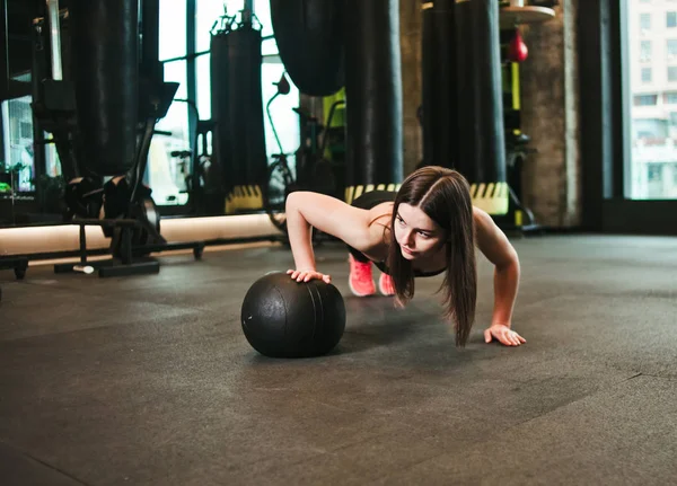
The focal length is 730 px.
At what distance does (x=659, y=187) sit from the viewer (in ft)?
21.7

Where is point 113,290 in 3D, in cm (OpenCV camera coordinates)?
(-105, 22, 342)

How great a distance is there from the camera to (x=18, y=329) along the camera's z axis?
2.45 metres

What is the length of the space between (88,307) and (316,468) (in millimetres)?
2031

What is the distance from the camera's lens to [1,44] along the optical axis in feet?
14.3

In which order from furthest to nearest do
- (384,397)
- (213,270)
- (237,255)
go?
(237,255)
(213,270)
(384,397)

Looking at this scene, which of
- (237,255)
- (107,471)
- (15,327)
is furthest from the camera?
(237,255)

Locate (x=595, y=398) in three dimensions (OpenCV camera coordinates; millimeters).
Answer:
(530, 321, 1509)

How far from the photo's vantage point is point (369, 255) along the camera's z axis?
209cm

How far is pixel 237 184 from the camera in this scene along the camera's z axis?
5.89 meters

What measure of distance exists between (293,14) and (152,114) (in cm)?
97

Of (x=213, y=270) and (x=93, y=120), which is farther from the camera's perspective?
(x=213, y=270)

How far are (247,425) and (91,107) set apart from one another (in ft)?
7.99

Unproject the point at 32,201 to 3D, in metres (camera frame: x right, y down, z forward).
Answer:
(-1.91, -0.26, 4.56)

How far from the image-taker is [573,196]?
6.89m

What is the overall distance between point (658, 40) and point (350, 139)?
4.23 metres

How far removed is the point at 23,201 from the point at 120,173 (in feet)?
3.97

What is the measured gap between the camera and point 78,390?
1.64m

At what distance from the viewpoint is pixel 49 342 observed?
7.28ft

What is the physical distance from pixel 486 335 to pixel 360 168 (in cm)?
178

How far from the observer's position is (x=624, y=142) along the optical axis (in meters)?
6.86

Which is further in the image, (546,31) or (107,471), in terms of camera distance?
(546,31)

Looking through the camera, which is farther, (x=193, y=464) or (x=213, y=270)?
(x=213, y=270)
